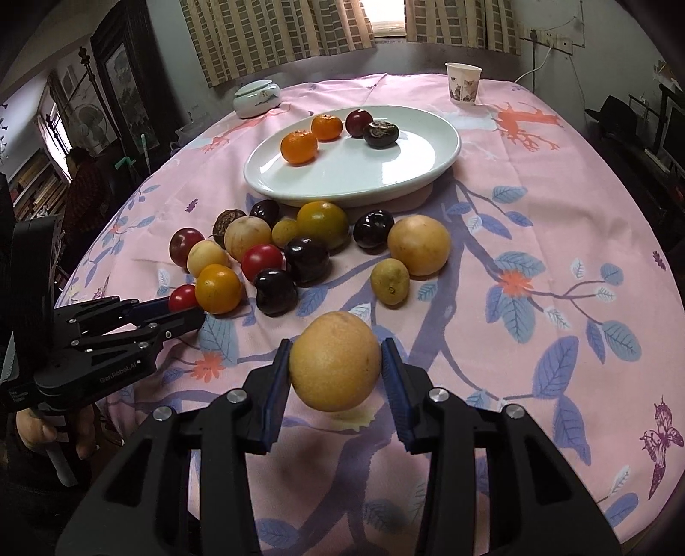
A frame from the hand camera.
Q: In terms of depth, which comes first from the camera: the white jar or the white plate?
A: the white plate
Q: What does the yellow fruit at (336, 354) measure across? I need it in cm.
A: 3.8 cm
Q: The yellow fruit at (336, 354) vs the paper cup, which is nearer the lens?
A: the yellow fruit
